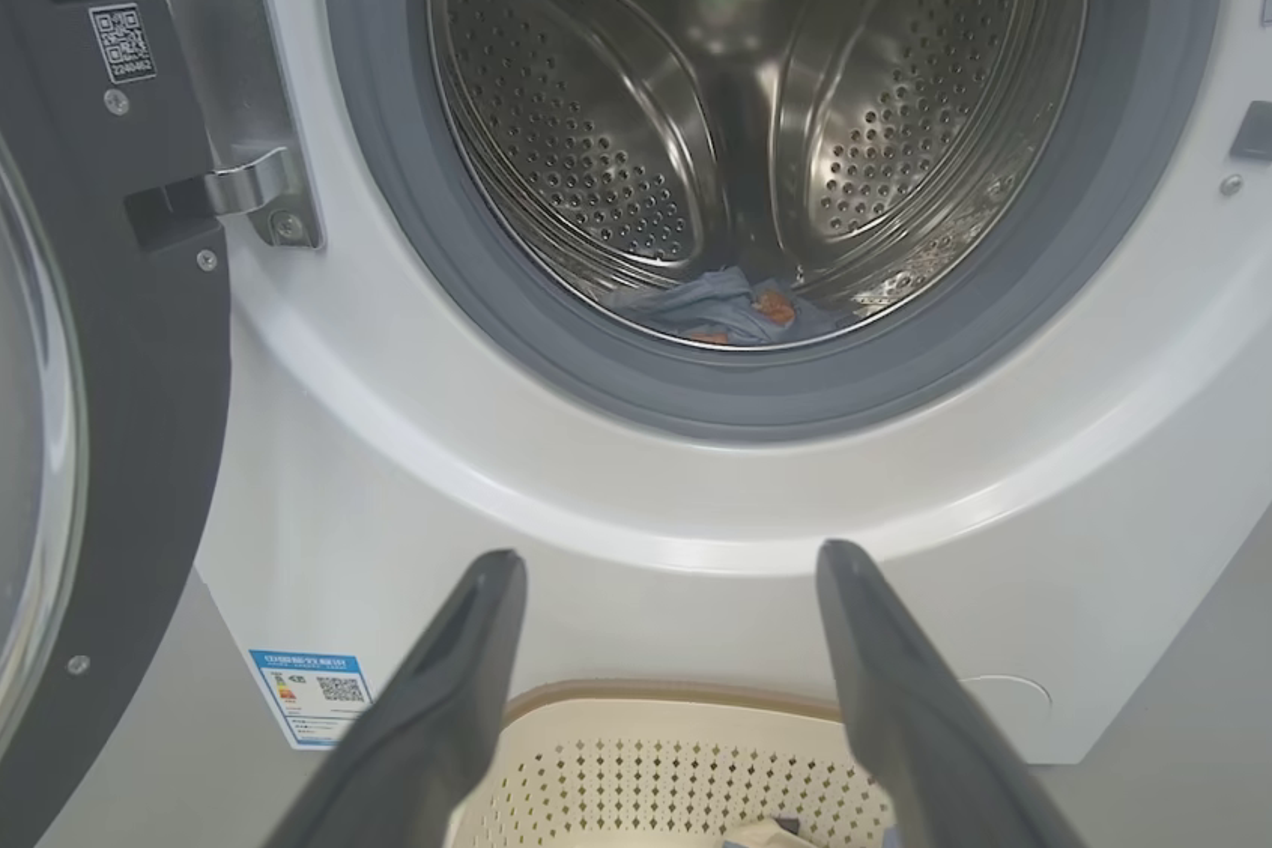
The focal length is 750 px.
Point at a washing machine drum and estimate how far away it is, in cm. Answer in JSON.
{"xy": [769, 137], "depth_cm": 60.2}
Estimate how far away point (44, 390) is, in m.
0.222
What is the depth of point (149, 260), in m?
0.243
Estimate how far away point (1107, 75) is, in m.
0.289
